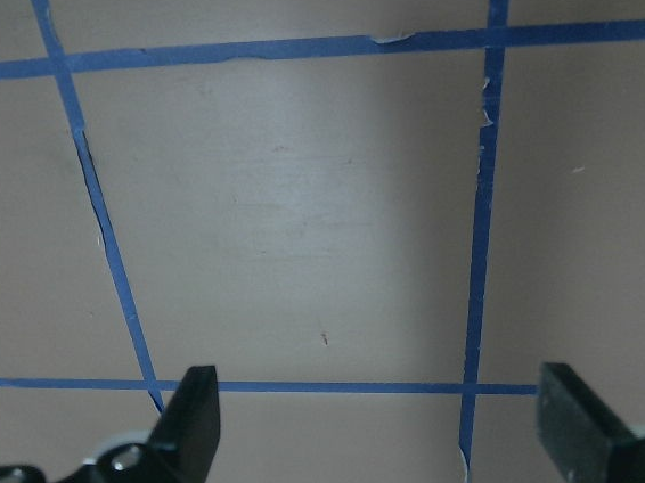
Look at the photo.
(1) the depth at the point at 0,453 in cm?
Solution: 47.0 cm
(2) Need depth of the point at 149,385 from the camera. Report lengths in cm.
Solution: 41.0 cm
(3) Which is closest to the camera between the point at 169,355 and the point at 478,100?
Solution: the point at 478,100
